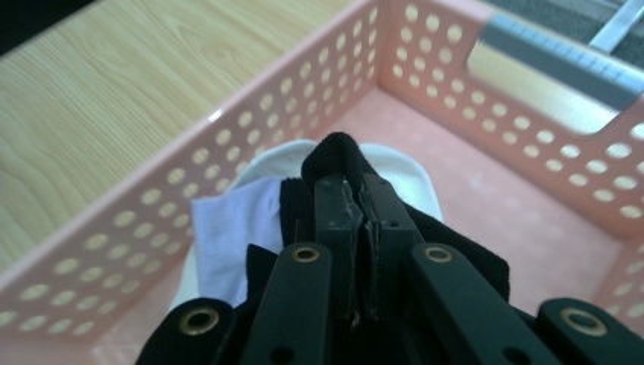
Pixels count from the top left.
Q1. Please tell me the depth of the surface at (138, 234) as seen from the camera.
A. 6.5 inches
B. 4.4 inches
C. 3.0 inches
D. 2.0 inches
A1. A.

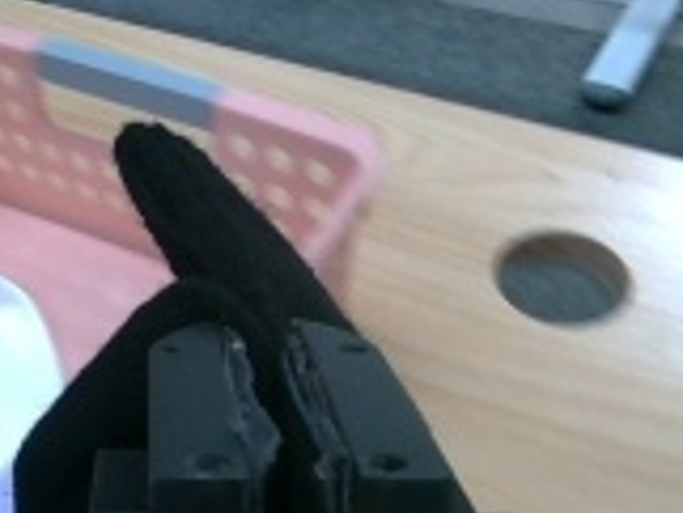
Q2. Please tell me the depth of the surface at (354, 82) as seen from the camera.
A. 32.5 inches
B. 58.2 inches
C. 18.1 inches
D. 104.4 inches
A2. C.

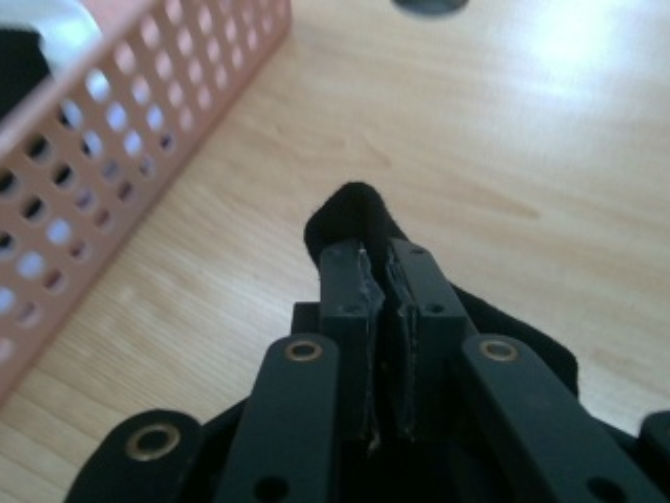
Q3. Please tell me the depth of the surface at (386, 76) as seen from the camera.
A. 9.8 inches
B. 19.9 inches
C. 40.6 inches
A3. A.

